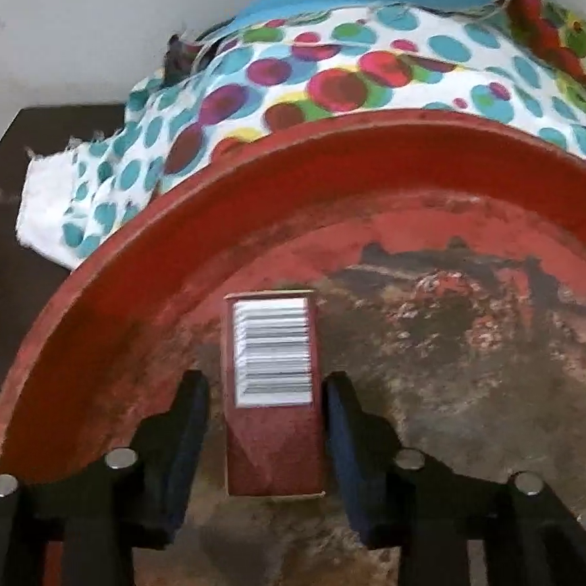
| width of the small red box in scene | 2.8 cm |
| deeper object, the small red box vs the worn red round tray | The worn red round tray |
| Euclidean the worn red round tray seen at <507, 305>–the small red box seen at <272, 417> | 10.9 cm |
